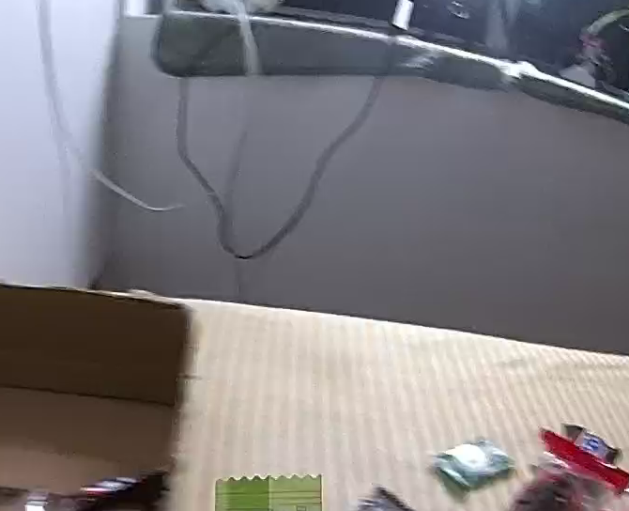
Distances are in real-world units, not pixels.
What's the distance between the spot at pixel (403, 386) and the spot at pixel (135, 48)?
Roughly 52.2 cm.
When you look at this photo, can you tell me which of the two, the spot at pixel (595, 327) or the spot at pixel (135, 48), is positioned farther away from the camera that took it?
The spot at pixel (595, 327).
Using depth, how far is the spot at pixel (595, 327) from the spot at pixel (207, 65)?
Roughly 65.8 cm.
How far does the spot at pixel (7, 9) lie from the point of view of this shot?
Roughly 36.5 cm.
Depth estimate for the spot at pixel (403, 386), please.
Roughly 34.7 cm.
